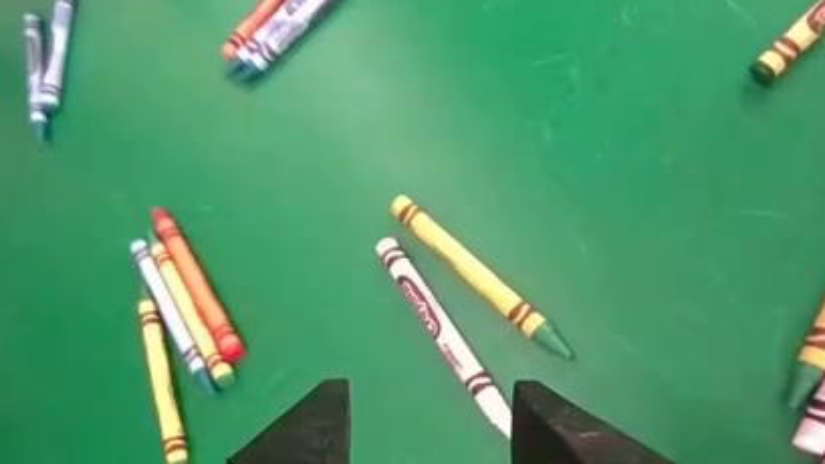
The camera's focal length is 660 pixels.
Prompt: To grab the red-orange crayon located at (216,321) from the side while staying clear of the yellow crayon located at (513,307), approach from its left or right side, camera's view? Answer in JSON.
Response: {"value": "left"}

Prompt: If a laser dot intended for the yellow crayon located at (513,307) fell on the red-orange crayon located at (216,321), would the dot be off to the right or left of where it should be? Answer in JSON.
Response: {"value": "left"}

